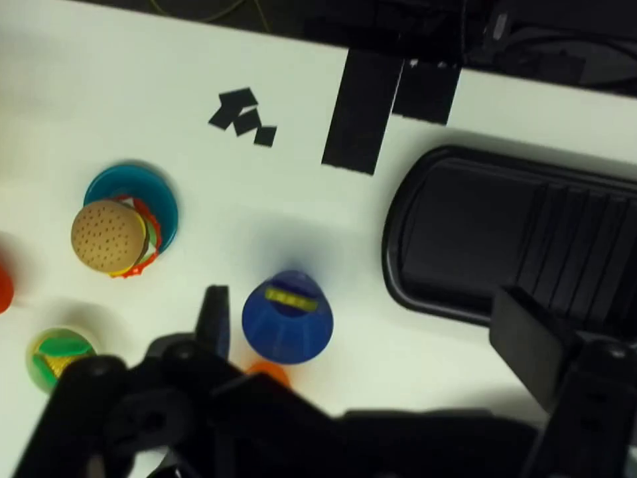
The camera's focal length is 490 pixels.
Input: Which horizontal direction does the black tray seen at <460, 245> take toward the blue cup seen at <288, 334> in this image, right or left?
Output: left
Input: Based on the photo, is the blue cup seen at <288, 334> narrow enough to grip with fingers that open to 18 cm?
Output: Yep.
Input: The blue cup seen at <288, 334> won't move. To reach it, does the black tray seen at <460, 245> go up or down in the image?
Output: down
